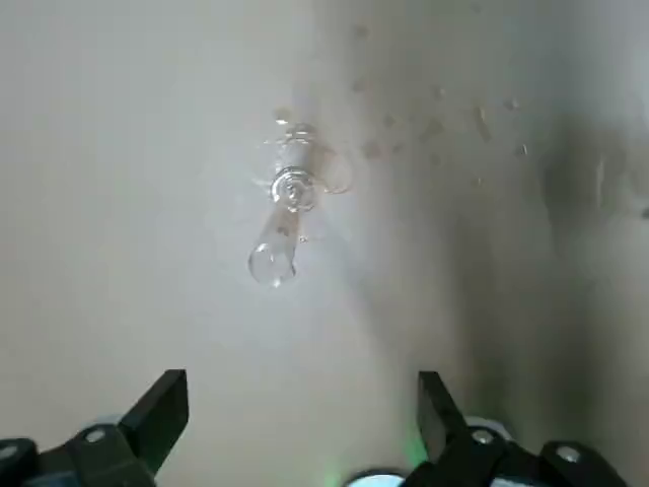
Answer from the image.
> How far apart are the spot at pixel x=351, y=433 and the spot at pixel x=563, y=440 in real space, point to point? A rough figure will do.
14 inches.
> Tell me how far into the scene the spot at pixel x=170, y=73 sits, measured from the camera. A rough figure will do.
18 inches.
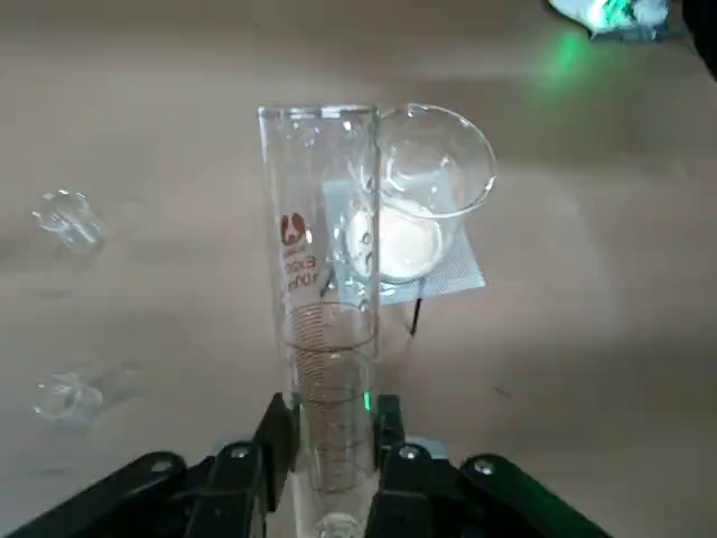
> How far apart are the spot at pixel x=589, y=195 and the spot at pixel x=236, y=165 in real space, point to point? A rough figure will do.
19 inches.
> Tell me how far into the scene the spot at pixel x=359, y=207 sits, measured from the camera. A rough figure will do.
4 inches.
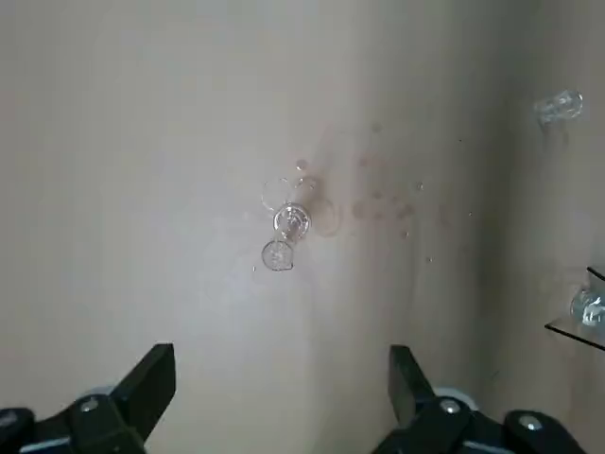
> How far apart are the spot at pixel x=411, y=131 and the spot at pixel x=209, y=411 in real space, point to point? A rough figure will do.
23 inches.
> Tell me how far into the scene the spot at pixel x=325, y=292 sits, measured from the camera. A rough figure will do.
24 inches.
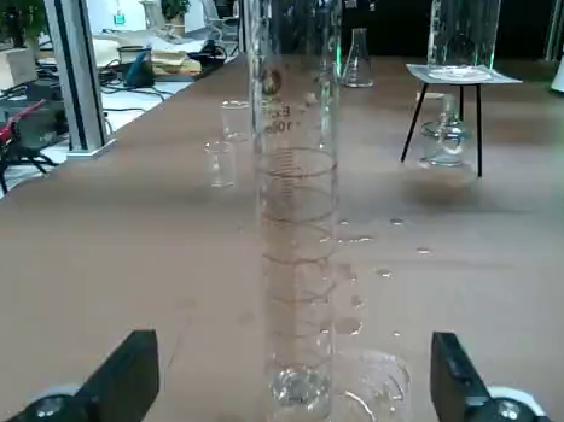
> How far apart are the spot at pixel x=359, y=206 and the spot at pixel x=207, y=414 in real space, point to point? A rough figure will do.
12 inches.
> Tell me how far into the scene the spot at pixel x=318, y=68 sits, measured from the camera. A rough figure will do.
6 inches.
